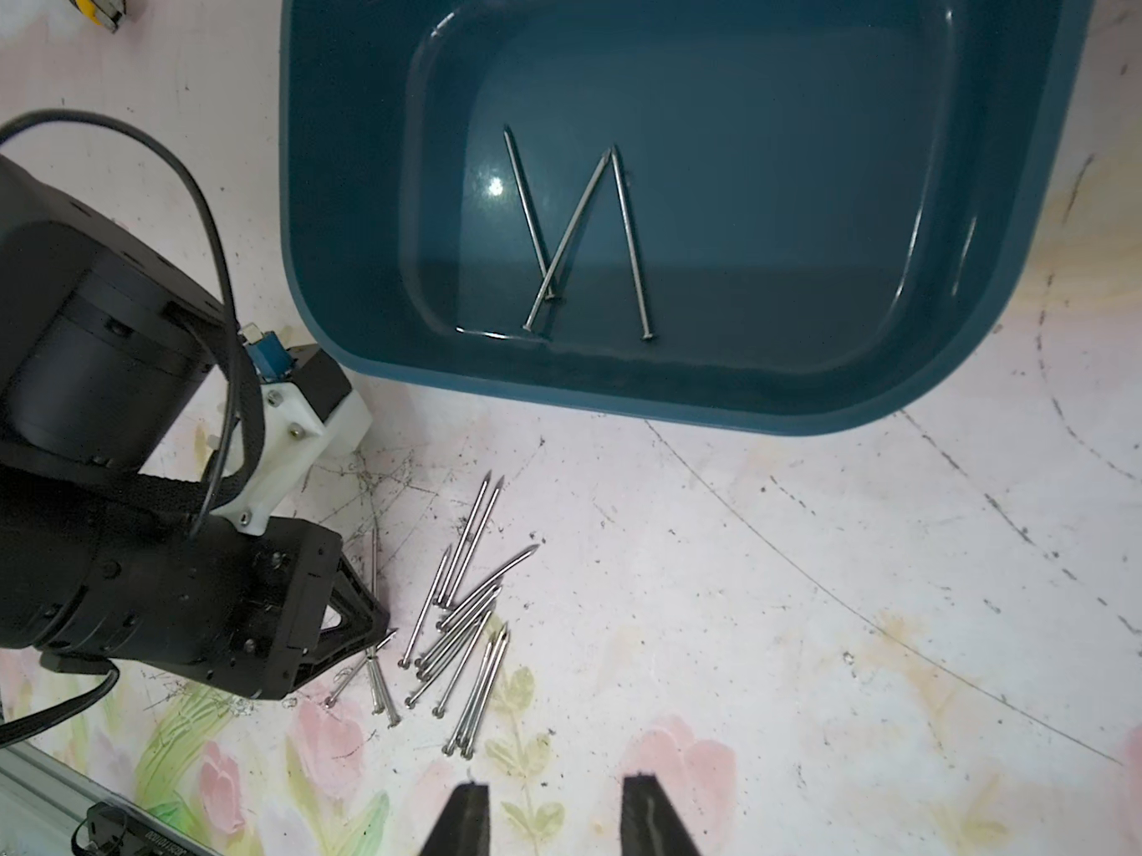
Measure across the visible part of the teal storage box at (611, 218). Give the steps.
True size ≈ 24.2 cm
Edges: (281, 218), (1037, 218)
Size in pixels = 1037 - 281 = 756 px
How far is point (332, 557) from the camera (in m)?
0.240
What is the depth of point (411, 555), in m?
0.308
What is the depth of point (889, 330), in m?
0.197
